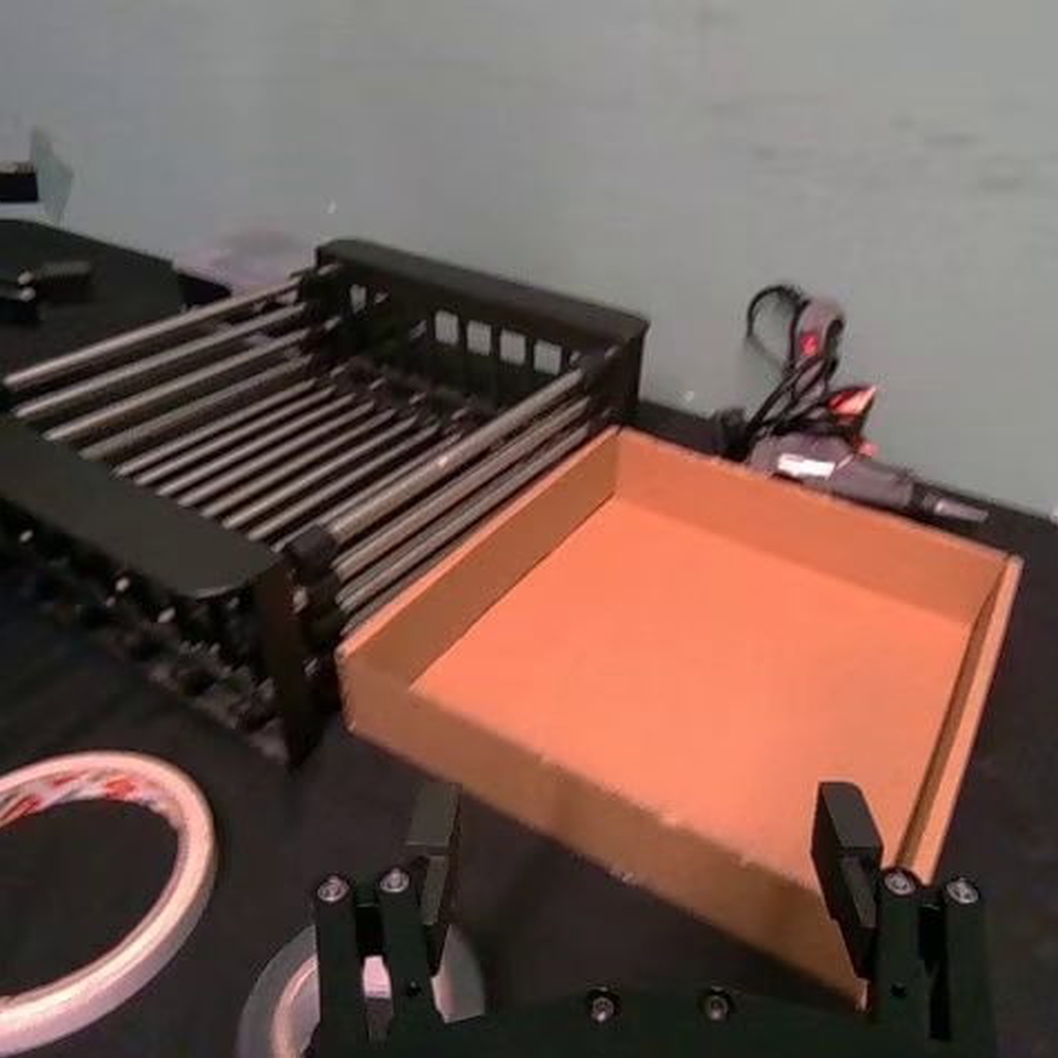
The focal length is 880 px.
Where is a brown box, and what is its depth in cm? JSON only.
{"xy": [681, 639], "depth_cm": 37.8}
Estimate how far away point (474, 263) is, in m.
0.593
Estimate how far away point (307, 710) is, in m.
0.303
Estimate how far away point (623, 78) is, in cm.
47.9
